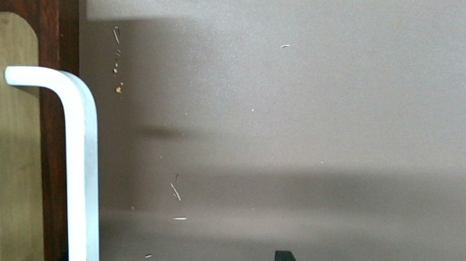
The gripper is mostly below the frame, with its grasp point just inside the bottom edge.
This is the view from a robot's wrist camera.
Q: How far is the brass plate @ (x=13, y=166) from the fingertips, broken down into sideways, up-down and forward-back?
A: 2.8 inches left, then 2.0 inches up, then 0.8 inches back
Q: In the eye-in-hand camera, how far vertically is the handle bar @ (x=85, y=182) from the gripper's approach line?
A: 1.9 inches up
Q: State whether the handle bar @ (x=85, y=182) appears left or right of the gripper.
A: left
